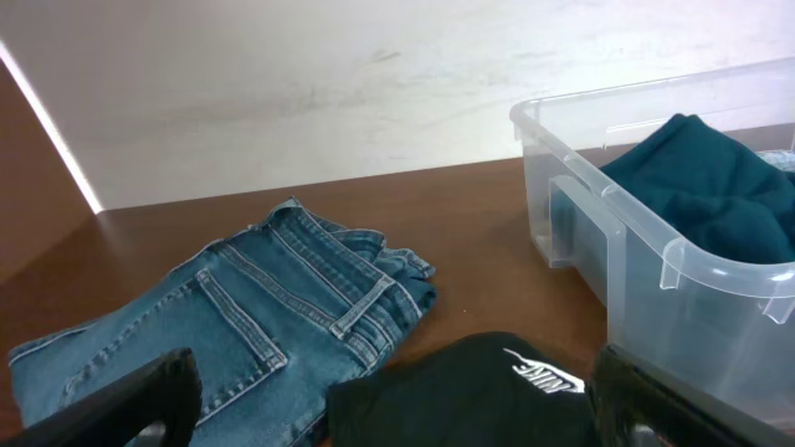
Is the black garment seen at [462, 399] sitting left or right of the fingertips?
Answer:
right
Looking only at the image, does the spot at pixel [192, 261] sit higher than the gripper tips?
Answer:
yes
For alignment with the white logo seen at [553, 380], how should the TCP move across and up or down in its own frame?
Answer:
right by 0.085 meters and down by 0.101 meters
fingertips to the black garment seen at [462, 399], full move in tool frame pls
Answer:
right by 0.037 meters, down by 0.115 meters and forward by 0.089 meters
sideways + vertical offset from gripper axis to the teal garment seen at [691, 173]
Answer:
right by 0.248 meters and down by 0.038 meters
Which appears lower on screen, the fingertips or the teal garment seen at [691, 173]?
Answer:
the fingertips
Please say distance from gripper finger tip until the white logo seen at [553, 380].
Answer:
0.160 meters
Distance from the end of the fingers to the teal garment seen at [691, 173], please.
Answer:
0.356 meters
